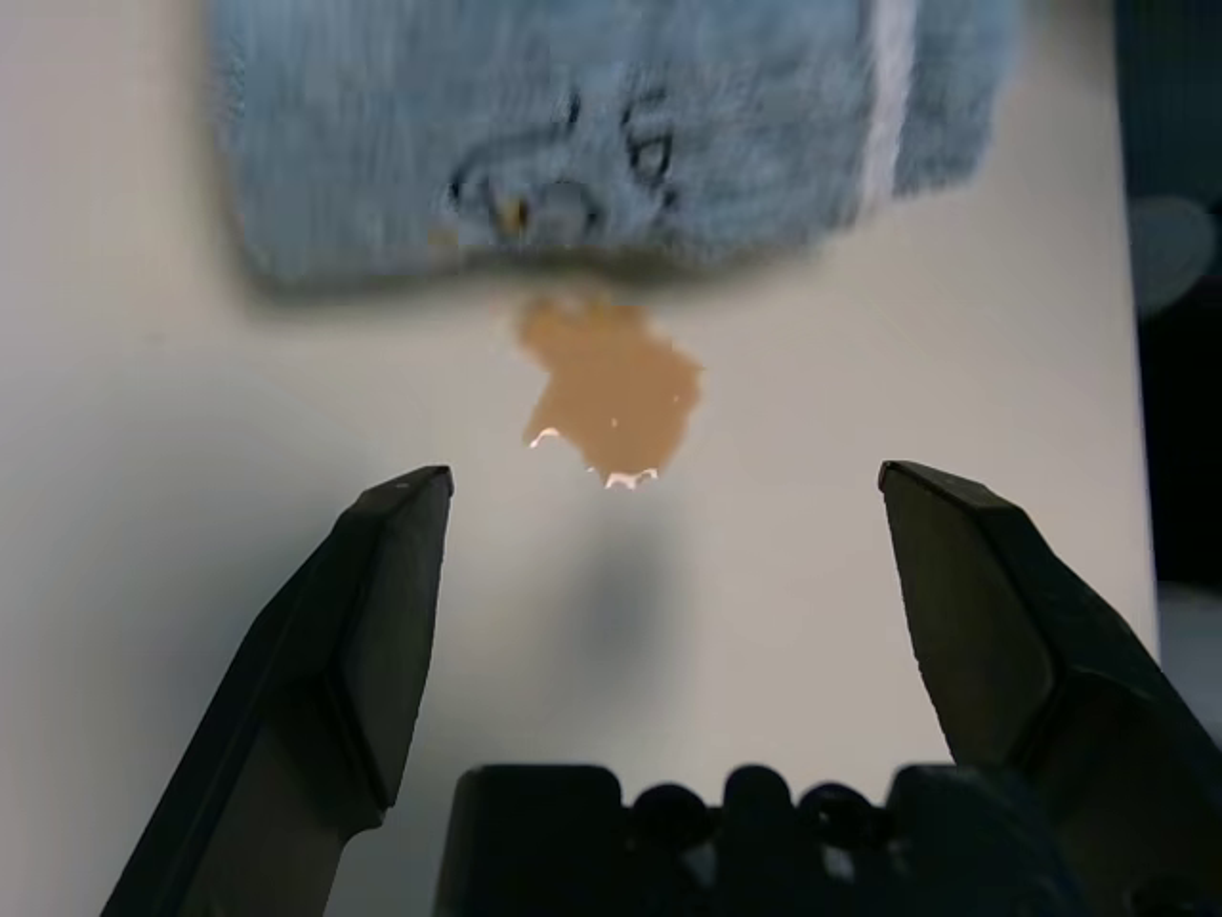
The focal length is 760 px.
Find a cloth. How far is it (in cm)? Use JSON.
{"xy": [405, 134], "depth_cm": 15.5}
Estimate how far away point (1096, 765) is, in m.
0.074
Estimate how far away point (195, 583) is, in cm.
15.5
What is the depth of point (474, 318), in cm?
18.8
